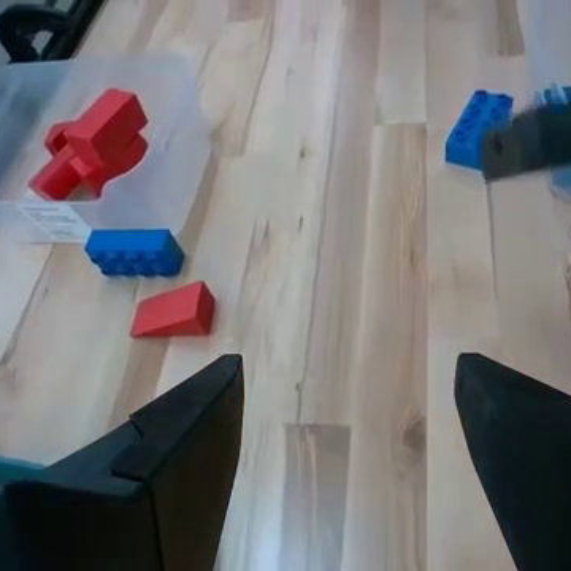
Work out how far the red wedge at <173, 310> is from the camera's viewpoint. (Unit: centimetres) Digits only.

35.3

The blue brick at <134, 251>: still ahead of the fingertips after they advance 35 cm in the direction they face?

No

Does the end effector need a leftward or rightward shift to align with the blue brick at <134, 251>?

left

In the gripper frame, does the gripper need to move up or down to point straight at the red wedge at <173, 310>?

down

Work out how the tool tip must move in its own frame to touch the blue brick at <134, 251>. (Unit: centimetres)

13.2 left, 4.5 down, 26.2 forward

